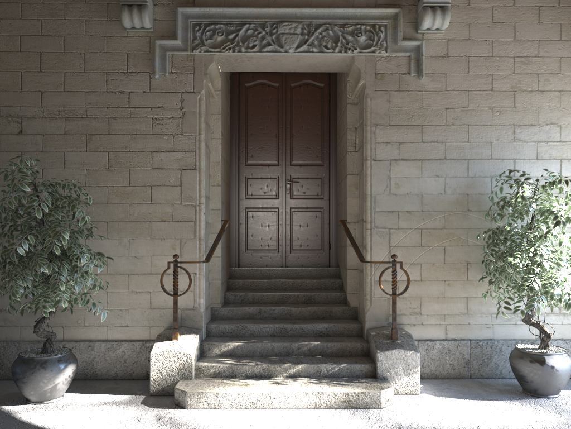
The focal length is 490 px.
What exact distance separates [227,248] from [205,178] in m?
1.04

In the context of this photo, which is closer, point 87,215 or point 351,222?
point 87,215

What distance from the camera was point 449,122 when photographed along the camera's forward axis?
3.89 meters

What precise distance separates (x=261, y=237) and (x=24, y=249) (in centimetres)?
236

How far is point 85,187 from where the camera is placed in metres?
3.86

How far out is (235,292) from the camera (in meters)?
4.49

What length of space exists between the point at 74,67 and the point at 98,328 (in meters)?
2.04

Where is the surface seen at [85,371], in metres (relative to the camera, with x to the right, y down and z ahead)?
(-1.55, 1.04, 3.83)

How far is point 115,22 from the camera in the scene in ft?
12.7

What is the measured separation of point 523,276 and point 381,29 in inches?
84.5

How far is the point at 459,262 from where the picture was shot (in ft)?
12.7

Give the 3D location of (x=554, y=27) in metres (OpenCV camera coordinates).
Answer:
(2.13, -1.66, 3.90)

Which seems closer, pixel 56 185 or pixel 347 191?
pixel 56 185

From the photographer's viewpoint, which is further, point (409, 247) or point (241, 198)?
point (241, 198)

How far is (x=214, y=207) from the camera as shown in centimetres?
426

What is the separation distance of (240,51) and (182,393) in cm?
257

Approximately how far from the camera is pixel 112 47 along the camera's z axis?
3.87 meters

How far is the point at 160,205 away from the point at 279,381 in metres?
1.62

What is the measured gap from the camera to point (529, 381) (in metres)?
3.39

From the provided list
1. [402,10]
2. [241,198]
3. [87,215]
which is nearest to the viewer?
[87,215]

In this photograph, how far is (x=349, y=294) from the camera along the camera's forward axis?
4.26 m

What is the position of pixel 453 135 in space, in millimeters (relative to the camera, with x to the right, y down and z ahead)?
(1324, -803, 3891)

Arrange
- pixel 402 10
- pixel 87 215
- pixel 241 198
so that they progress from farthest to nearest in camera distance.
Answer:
1. pixel 241 198
2. pixel 402 10
3. pixel 87 215
